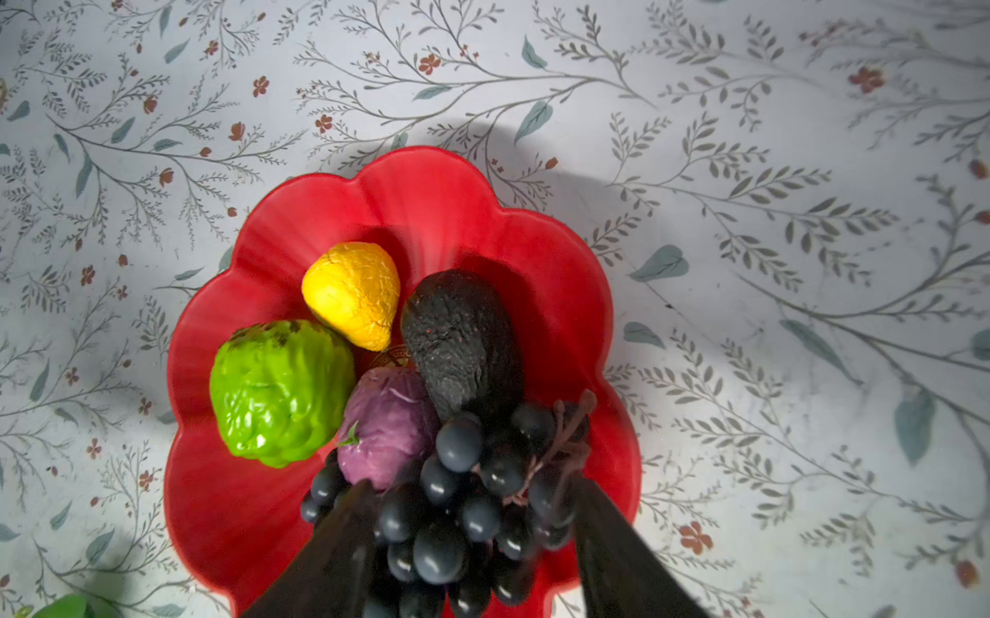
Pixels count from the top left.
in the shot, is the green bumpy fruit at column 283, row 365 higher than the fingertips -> yes
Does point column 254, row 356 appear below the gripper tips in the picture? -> no
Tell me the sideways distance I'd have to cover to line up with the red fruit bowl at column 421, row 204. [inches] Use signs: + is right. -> -1.2
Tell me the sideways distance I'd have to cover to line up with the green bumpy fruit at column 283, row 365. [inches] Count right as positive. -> -3.6
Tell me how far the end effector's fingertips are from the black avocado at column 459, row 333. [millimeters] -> 77
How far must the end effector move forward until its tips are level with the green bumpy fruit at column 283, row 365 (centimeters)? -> 7.4
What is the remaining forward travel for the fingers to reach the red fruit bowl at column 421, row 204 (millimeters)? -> 139
